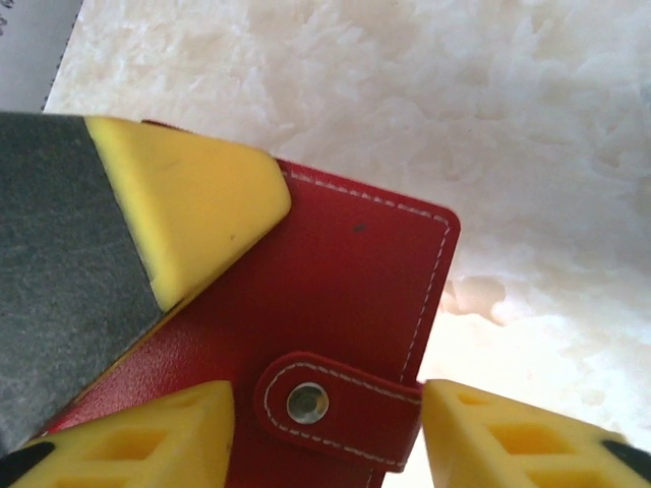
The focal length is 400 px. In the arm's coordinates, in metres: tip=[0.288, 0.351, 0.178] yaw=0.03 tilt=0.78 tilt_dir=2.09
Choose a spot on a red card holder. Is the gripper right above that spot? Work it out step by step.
Red card holder: pixel (329, 305)
Spot straight below the gripper: (328, 399)
Gap right in the picture ≈ 0.002 m
Gap up in the picture ≈ 0.022 m
Picture right, in the arm's axes = (cos(yaw), sin(yaw)) = (cos(0.03), sin(0.03)) = (1.000, 0.030)
Picture up, in the arm's axes = (-sin(yaw), cos(yaw)) = (-0.030, 1.000)
Move = gap right × picture right + gap up × picture up = 0.002 × (1.000, 0.030) + 0.022 × (-0.030, 1.000) = (0.001, 0.022) m
Target = tip + move = (0.288, 0.351) + (0.001, 0.022) = (0.289, 0.373) m
Length of the move = √(0.001² + 0.022²) = 0.022 m
Lined up (within 0.02 m)? 0.022 ≥ 0.02, so no
